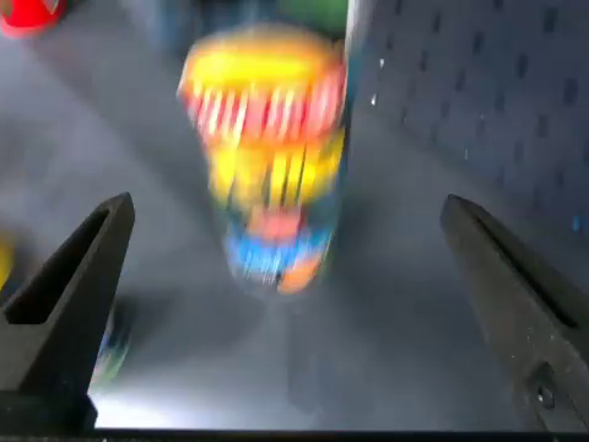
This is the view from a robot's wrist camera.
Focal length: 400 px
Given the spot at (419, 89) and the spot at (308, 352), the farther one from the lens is the spot at (419, 89).
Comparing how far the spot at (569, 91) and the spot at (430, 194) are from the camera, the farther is the spot at (430, 194).
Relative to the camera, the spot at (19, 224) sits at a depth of 25.9 cm.
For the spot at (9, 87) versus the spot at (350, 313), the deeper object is the spot at (9, 87).
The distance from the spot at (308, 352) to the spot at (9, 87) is 33.1 cm.
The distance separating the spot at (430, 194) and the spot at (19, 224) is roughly 27.8 cm.
